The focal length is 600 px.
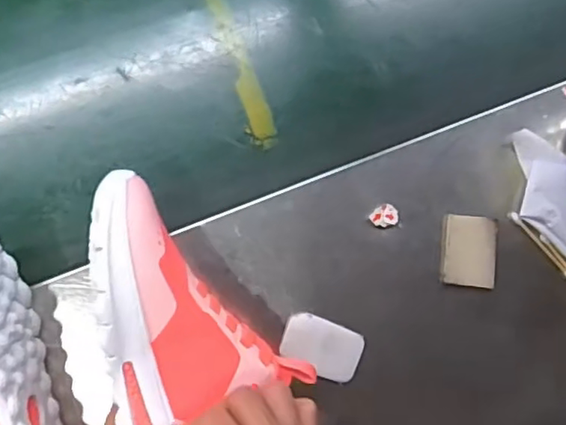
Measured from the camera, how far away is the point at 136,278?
34.5 centimetres

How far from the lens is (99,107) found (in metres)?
0.466

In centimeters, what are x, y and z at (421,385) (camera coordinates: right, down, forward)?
(10.7, 13.5, 46.2)

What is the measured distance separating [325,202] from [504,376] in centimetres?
19.6

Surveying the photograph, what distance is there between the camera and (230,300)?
17.53 inches

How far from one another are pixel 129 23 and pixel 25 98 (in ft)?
0.327

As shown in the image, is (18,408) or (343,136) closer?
(18,408)

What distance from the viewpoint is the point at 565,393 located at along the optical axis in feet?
1.545

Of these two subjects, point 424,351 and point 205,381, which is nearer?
point 205,381

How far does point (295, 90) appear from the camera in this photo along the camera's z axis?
488 millimetres

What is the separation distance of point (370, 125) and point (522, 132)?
0.388 ft

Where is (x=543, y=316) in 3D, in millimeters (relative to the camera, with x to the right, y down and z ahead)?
(207, 82, 473)

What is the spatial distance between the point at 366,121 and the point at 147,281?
0.231m

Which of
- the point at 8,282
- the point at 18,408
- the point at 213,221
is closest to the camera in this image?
the point at 18,408

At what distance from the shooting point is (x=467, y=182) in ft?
1.549

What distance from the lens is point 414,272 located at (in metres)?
0.463

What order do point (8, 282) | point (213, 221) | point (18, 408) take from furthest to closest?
point (213, 221) > point (8, 282) > point (18, 408)

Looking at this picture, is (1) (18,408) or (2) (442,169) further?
(2) (442,169)

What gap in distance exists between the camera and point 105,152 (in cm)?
46.6

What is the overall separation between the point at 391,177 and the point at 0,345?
0.292 m

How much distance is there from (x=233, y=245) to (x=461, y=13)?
28.4cm

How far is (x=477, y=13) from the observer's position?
1.691 feet

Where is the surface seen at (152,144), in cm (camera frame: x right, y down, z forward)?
(-10.3, -5.4, 47.2)
